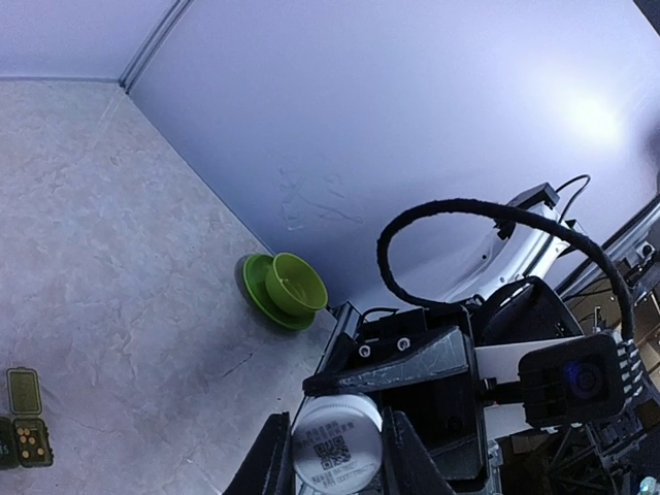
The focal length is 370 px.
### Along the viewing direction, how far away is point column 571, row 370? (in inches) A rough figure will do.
roughly 5 in

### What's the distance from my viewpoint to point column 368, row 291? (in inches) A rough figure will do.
roughly 30 in

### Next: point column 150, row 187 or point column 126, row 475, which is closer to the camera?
point column 126, row 475

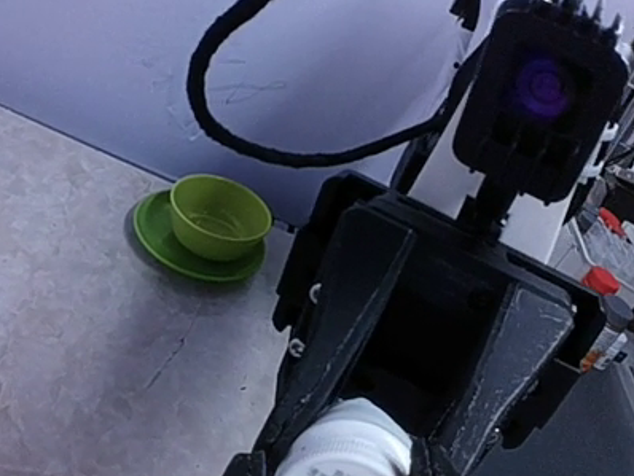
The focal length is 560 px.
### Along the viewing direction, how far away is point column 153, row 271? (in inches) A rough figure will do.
roughly 22 in

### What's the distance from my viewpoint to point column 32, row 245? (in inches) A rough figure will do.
roughly 20 in

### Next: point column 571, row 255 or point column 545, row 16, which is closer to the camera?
point column 545, row 16

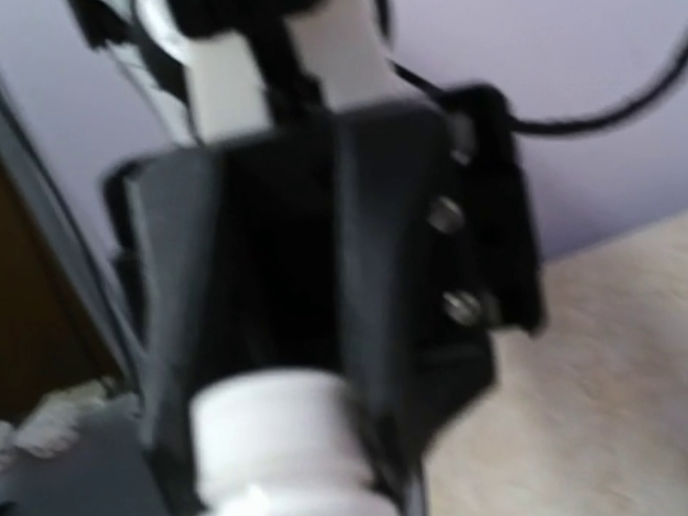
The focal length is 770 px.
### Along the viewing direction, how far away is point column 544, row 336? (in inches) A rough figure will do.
roughly 24 in

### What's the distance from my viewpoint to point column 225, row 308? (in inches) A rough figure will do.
roughly 5 in

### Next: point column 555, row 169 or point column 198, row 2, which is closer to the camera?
point column 198, row 2

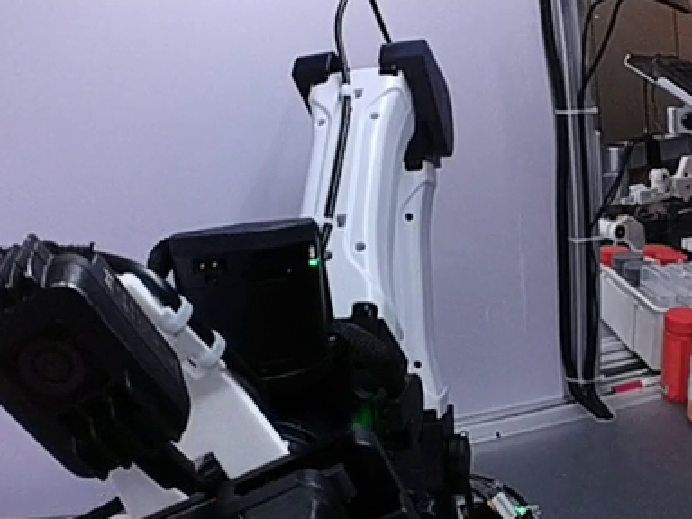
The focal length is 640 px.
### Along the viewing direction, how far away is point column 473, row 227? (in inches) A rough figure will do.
roughly 27 in

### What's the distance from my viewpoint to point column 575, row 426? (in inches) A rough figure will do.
roughly 27 in

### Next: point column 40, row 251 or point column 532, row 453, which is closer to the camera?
point column 40, row 251

